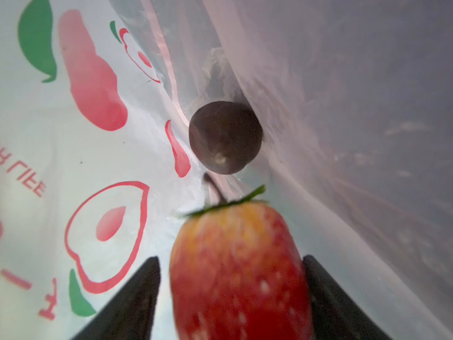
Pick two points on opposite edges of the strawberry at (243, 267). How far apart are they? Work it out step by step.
Physical size ≈ 5.3 cm
Endpoints: (170, 276), (301, 261)
Apparent size = √((301 - 170)² + (276 - 261)²) = 132 px
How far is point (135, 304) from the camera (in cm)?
7.4
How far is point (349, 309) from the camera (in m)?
0.064
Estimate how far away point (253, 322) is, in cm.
6.9
